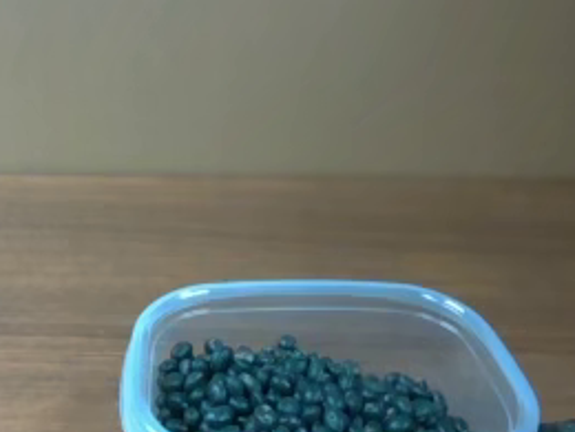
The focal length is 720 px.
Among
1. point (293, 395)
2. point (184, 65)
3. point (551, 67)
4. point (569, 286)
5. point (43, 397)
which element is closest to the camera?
point (293, 395)

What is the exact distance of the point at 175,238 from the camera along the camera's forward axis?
0.531 m

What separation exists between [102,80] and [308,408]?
38.6 cm

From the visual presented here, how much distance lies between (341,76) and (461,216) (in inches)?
5.97

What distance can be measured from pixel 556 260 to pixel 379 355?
0.809 ft

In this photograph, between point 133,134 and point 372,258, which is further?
point 133,134

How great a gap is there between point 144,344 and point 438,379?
13.9 cm

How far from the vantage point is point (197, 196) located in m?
0.597

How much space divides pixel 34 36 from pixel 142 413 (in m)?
0.403

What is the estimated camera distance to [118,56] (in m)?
0.580

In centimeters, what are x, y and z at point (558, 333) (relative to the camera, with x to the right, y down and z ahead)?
(16.4, 7.1, 46.4)

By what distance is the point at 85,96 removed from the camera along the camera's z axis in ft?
1.941

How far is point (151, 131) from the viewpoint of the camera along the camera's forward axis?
615mm

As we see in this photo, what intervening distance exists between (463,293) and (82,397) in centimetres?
26.0

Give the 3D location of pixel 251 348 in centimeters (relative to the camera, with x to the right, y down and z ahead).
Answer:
(-1.8, 6.3, 34.5)

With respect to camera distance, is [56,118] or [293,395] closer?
[293,395]

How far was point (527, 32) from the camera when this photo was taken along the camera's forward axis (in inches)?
24.47

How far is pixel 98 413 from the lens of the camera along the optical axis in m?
0.361

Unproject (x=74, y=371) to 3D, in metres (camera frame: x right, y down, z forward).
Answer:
(-0.118, 0.085, 0.388)

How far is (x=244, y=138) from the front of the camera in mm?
631

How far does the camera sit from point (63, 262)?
485 mm

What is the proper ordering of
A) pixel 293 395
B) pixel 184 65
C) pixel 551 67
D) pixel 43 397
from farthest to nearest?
pixel 551 67, pixel 184 65, pixel 43 397, pixel 293 395

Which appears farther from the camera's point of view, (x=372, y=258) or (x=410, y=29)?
(x=410, y=29)
